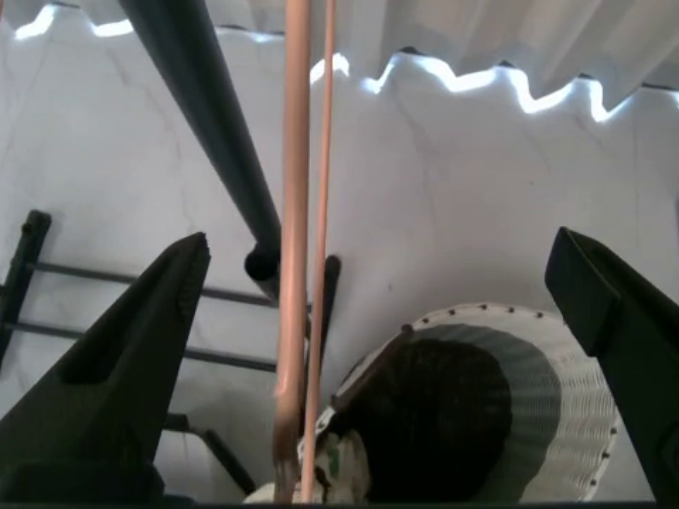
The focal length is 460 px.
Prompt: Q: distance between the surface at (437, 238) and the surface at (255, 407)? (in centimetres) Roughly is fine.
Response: Somewhere around 58cm.

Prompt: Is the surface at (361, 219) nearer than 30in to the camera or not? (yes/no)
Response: no

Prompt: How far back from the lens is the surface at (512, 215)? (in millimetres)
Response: Looks like 1124mm.

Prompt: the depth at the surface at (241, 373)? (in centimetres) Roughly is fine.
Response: Close to 103cm.

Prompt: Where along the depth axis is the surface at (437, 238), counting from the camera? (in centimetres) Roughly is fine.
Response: Approximately 111cm.

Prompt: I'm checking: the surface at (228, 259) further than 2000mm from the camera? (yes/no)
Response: no

